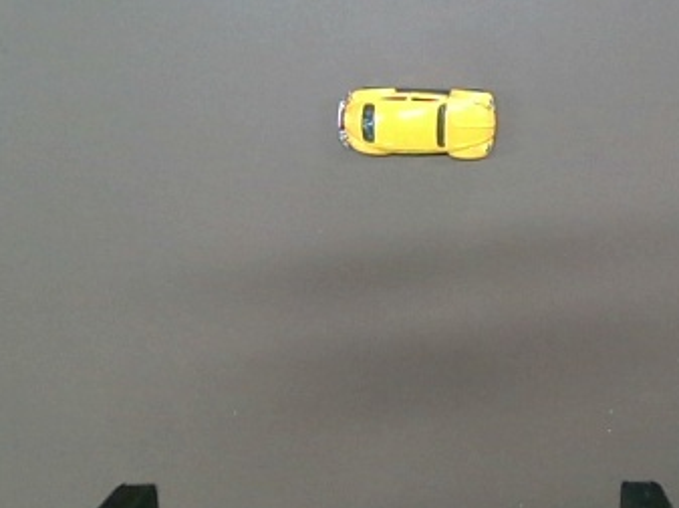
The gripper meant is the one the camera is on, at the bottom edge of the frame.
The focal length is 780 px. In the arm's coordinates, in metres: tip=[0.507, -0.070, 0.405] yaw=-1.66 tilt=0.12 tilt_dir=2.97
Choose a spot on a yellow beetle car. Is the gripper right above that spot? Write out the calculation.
Yellow beetle car: at (379, 119)
Spot straight below the gripper: (432, 169)
Error right in the picture ≈ -0.035 m
Error up in the picture ≈ 0.039 m
Picture right, in the arm's axes = (cos(yaw), sin(yaw)) = (cos(-1.66), sin(-1.66)) = (-0.089, -0.996)
Picture up, in the arm's axes = (-sin(yaw), cos(yaw)) = (0.996, -0.089)
Move = error right × picture right + error up × picture up = -0.035 × (-0.089, -0.996) + 0.039 × (0.996, -0.089) = (0.042, 0.031) m
Target = tip + move = (0.507, -0.070) + (0.042, 0.031) = (0.549, -0.039) m
Distance to move = √(0.042² + 0.031²) = 0.052 m
Lined up (within 0.02 m)? 0.052 ≥ 0.02, so no
